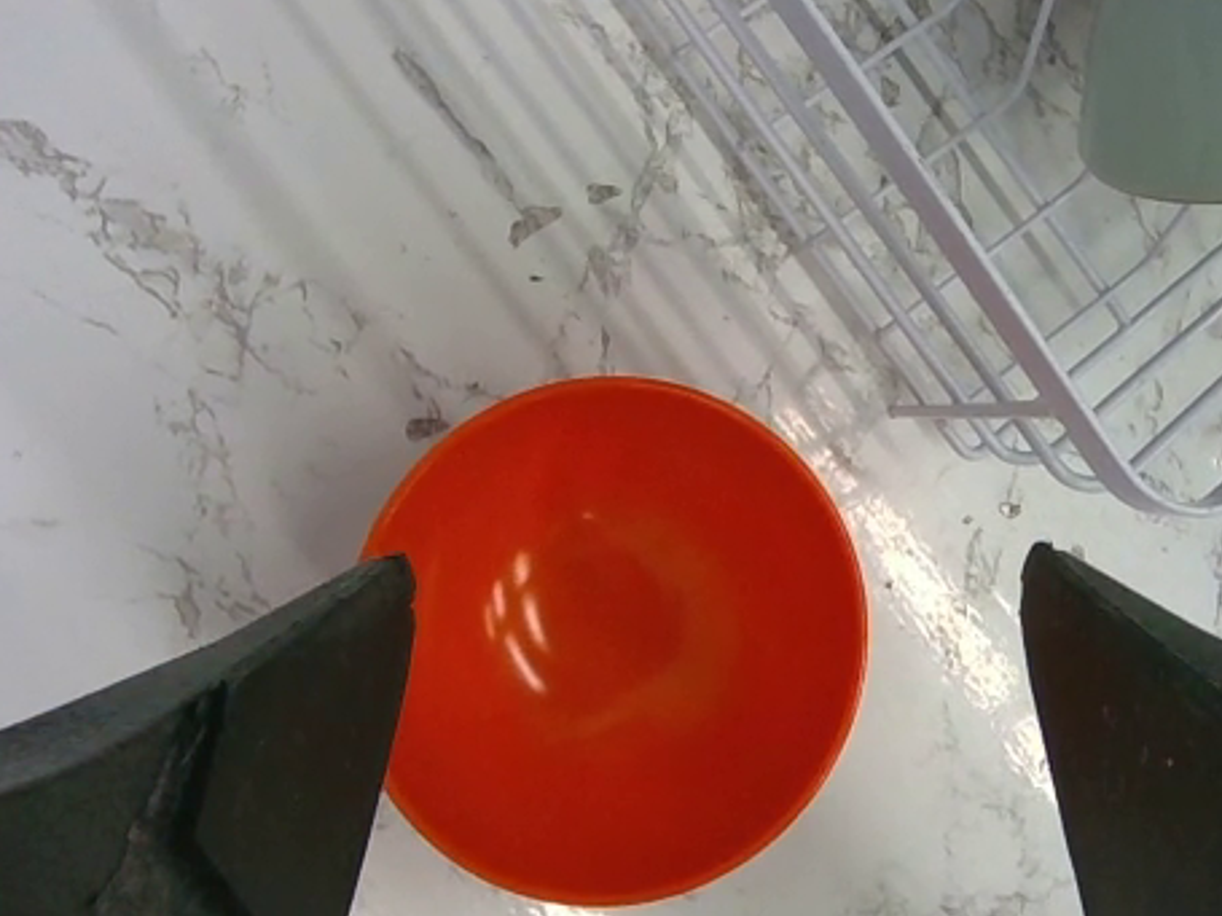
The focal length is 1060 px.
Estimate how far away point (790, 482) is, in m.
0.240
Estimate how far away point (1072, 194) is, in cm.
32.2
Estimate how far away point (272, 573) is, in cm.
26.2
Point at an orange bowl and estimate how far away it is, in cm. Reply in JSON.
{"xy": [643, 605], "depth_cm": 26.4}
